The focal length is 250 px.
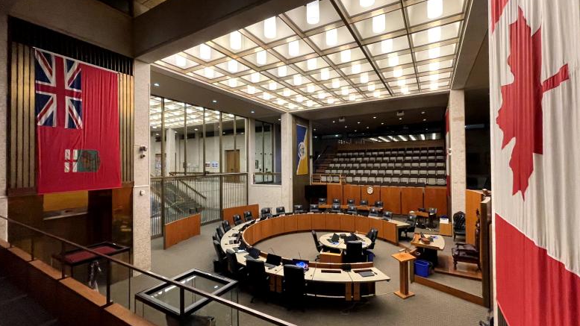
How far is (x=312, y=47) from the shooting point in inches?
269

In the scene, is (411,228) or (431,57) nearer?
(431,57)

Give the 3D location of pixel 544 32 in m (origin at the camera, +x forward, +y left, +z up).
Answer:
(1.46, -1.52, 0.78)

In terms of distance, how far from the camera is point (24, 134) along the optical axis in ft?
16.2

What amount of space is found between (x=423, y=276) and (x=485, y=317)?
66.9 inches

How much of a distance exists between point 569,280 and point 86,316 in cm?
500

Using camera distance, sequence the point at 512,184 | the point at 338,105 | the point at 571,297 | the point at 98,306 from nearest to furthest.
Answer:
the point at 571,297
the point at 512,184
the point at 98,306
the point at 338,105

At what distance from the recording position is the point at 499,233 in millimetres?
2560

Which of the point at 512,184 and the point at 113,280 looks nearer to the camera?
the point at 512,184

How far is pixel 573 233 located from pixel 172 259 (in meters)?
9.14

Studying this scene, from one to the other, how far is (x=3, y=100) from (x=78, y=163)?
161 cm

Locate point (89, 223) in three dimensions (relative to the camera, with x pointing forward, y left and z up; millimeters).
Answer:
(6509, 5175, -1563)

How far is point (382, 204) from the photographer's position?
13943mm

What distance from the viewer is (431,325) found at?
4.63 meters

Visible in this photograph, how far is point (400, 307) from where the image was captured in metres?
5.28

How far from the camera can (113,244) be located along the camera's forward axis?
226 inches

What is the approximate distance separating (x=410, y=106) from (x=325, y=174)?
7157 millimetres

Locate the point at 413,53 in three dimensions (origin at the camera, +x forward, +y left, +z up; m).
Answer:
(7.17, -3.60, 3.20)

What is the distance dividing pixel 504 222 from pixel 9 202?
7784 millimetres

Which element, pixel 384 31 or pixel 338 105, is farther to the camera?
pixel 338 105

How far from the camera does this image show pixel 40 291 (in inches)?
159

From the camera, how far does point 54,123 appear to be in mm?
5259

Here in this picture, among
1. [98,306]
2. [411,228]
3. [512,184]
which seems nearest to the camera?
[512,184]
